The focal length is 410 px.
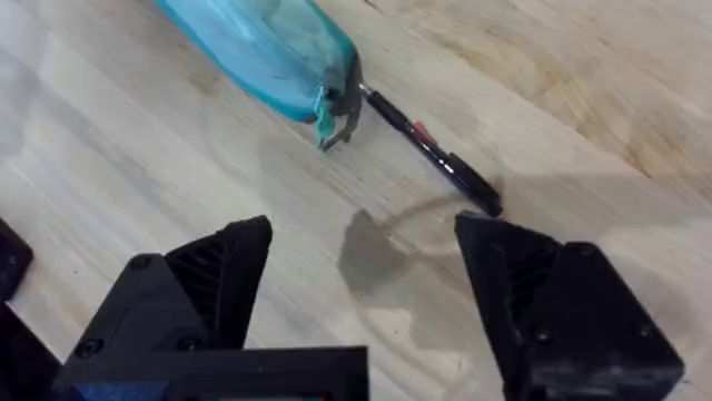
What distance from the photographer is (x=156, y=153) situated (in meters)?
0.369

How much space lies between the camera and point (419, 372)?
308 millimetres

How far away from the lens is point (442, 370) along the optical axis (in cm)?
30.3

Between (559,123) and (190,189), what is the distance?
0.300m

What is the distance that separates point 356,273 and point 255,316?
0.100 metres

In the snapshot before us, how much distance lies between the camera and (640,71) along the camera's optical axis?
26.1cm

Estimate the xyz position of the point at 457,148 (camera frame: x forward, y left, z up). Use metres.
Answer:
(0.295, -0.070, 0.033)

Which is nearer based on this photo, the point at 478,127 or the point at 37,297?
the point at 478,127

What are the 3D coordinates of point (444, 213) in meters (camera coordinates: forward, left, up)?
(0.299, -0.061, -0.014)

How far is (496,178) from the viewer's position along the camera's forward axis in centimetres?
28.8

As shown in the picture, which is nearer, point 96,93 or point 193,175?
point 193,175

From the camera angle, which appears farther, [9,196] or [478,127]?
[9,196]

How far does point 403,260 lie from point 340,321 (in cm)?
7.2

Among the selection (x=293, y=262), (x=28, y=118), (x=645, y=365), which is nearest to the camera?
(x=645, y=365)

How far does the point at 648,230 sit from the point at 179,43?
1.283ft

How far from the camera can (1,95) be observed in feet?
1.383

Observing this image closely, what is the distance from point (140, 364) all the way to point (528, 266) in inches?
4.67

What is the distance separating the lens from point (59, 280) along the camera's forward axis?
407 mm

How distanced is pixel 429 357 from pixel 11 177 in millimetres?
452

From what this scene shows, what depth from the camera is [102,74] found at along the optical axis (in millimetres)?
384

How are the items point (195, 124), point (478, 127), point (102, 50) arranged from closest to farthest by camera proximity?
point (478, 127) → point (195, 124) → point (102, 50)

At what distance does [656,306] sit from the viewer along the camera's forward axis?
263 millimetres

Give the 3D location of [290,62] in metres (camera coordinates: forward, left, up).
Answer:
(0.261, 0.045, 0.085)
